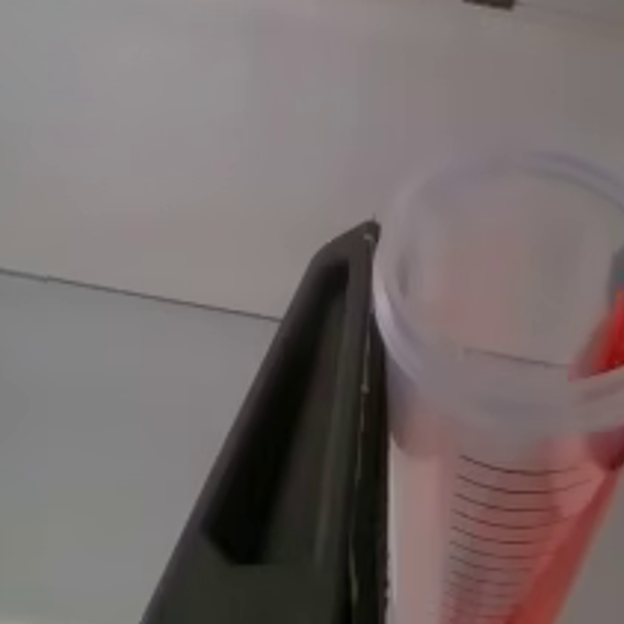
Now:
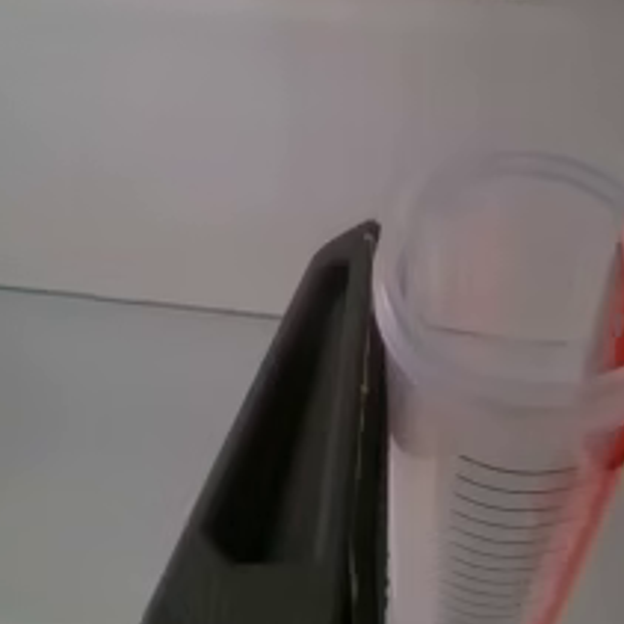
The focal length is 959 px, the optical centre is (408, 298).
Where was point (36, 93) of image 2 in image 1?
out of view
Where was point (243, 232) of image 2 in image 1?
[195, 221]
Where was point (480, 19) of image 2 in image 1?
[453, 27]
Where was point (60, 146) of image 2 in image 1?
[12, 119]
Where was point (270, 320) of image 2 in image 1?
[227, 314]
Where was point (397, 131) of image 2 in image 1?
[359, 132]
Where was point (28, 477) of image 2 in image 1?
out of view
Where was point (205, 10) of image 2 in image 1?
out of view
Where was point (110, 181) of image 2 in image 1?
[62, 159]
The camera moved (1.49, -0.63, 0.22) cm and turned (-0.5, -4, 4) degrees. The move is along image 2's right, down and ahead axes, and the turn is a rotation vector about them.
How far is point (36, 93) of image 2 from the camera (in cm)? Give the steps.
Match in image 1: out of view, so can't triangulate
Estimated depth ≈ 92.8 cm
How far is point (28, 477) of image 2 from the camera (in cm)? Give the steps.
Match in image 1: out of view, so can't triangulate
Estimated depth ≈ 111.7 cm
